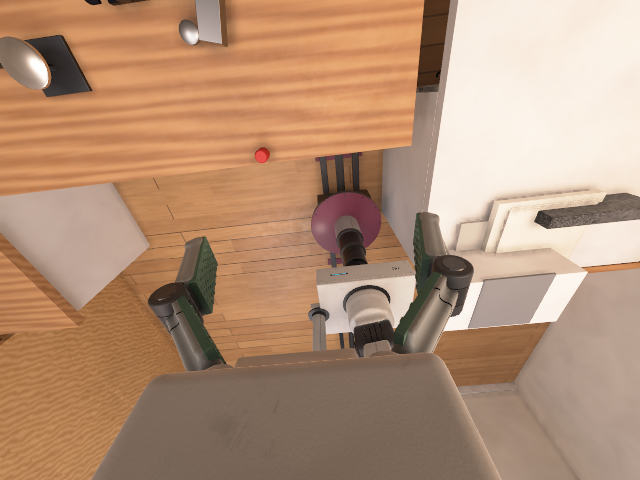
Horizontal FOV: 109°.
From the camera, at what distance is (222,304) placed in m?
2.29

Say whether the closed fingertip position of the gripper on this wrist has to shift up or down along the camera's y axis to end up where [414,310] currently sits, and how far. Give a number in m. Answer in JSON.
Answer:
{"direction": "down", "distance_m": 0.026}

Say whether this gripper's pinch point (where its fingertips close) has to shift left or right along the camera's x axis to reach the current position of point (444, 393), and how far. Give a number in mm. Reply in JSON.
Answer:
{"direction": "right", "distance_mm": 32}

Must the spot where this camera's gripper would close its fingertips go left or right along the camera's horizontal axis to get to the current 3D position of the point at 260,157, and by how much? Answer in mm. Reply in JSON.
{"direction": "left", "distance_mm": 193}

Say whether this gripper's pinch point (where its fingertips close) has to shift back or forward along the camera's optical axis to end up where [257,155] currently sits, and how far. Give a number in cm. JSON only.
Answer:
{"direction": "forward", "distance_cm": 60.8}

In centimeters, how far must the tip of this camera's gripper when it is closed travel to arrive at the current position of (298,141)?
72.2

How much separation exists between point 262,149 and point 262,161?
38 millimetres

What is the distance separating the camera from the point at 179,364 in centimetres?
265.9

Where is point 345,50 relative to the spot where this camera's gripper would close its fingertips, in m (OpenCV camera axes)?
(0.080, -0.548, 0.508)

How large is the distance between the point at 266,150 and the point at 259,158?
4.0 cm

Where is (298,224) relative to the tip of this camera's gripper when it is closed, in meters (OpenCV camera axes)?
(-0.165, -0.123, 1.672)

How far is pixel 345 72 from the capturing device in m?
0.69

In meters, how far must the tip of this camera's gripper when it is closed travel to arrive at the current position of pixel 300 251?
1.82

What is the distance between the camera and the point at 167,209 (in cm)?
174.0

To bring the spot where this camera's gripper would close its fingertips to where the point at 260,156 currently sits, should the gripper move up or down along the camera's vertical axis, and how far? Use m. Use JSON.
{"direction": "up", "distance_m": 0.278}

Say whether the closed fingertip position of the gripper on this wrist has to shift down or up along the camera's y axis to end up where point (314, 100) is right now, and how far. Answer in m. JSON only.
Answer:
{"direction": "up", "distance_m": 0.442}

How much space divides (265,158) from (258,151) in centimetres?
3.0

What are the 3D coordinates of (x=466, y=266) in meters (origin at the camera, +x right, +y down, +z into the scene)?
(0.063, 0.011, 0.099)

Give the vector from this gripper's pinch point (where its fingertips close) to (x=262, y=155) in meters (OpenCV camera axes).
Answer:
(-0.185, -0.281, 0.608)

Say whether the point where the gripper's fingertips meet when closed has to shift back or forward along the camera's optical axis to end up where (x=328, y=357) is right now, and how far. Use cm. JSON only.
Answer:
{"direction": "back", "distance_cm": 9.5}
